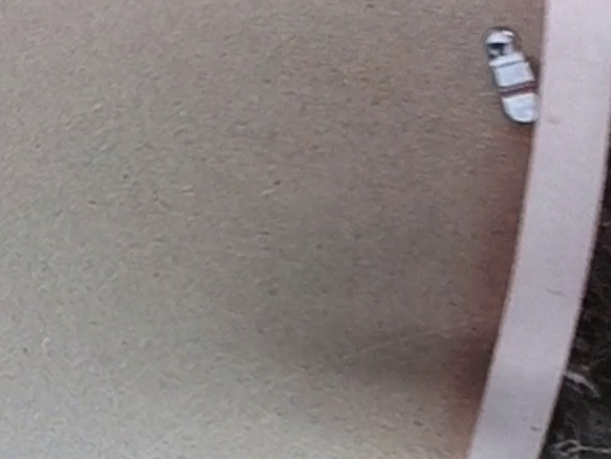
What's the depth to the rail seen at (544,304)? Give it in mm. ~122 millimetres
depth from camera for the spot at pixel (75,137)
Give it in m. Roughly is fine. ~0.16 metres
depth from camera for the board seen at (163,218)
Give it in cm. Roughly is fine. ~15 centimetres
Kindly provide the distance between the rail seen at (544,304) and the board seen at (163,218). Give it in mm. ~97 millimetres
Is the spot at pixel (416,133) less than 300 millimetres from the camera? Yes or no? yes
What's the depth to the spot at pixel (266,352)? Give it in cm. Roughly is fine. ~14 centimetres
